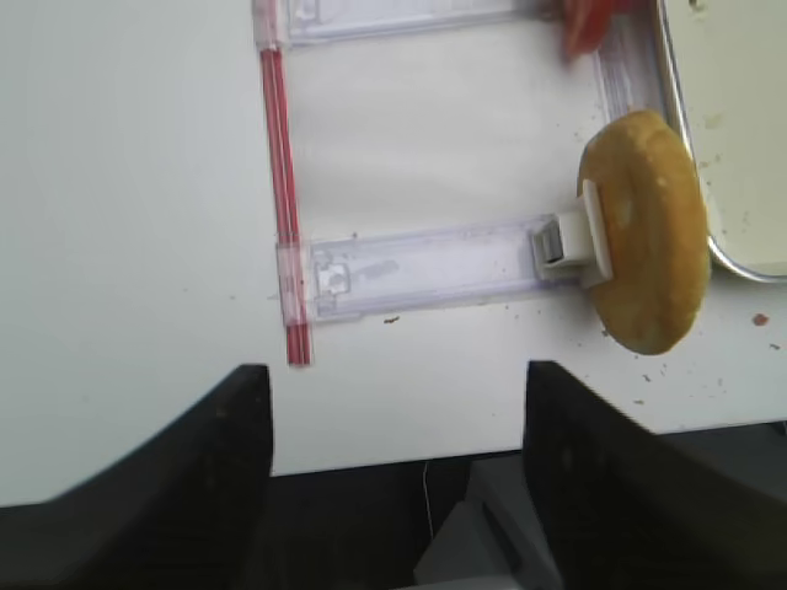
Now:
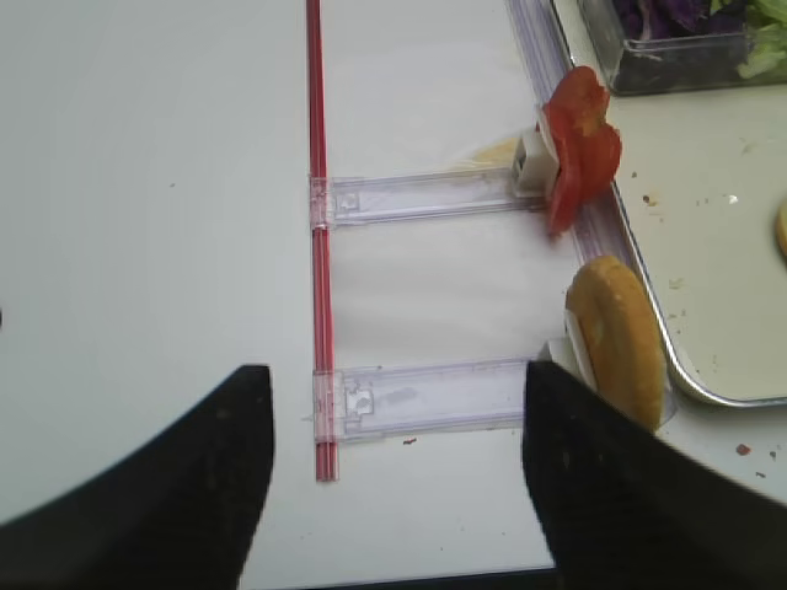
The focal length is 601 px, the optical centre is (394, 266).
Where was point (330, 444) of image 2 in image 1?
[301, 326]
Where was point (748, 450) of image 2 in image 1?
[765, 320]
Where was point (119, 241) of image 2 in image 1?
[11, 72]
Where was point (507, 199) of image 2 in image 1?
[514, 5]
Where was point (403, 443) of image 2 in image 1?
[385, 322]
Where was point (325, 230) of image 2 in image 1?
[277, 52]
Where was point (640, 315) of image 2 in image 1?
[688, 210]
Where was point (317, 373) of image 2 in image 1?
[282, 245]
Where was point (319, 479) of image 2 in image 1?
[291, 365]
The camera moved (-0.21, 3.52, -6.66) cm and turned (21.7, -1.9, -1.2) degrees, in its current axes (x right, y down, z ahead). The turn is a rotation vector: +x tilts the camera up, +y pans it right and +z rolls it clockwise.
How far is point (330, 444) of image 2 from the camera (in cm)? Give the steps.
Same point in image 1: (301, 326)
Lens distortion: small
With the camera's turn undone = (301, 326) rotated by (-21.7, 1.9, 1.2) degrees = (308, 574)
Disparity in y = 574 − 444 = 130 px
Pixels from centre = 574 − 266 = 308 px
Depth = (focal length × move down − pixels from centre × move ahead) ÷ disparity = (601 × 3.52 − 308 × (-6.66)) ÷ 130 = (2115.52 − (-2051.28)) ÷ 130 = 4166.8 ÷ 130 = 32.1 cm
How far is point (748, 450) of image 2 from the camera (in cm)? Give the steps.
Same point in image 1: (765, 320)
Lens distortion: small
With the camera's turn undone = (765, 320) rotated by (-21.7, 1.9, 1.2) degrees = (837, 584)
Disparity in y = 584 − 450 = 134 px
Pixels from centre = 584 − 266 = 318 px
Depth = (focal length × move down − pixels from centre × move ahead) ÷ disparity = (601 × 3.52 − 318 × (-6.66)) ÷ 134 = (2115.52 − (-2117.88)) ÷ 134 = 4233.4 ÷ 134 = 31.6 cm
